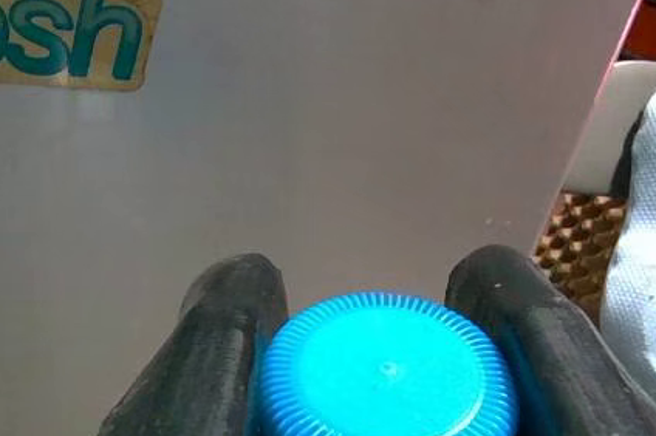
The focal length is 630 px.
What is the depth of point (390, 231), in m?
0.33
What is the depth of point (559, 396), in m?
0.06
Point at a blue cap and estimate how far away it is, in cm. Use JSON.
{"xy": [389, 408], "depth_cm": 6.8}
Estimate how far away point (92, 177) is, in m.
0.26
